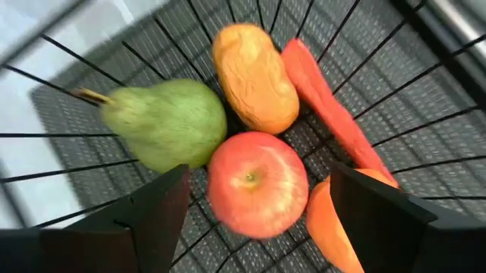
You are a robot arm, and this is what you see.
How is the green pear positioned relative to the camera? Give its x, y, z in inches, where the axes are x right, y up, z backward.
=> -2.0, 0.3, -6.3
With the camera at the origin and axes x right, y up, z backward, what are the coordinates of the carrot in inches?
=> 2.6, 0.6, -7.6
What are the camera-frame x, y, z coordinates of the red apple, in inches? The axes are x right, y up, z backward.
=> 0.4, -1.3, -6.2
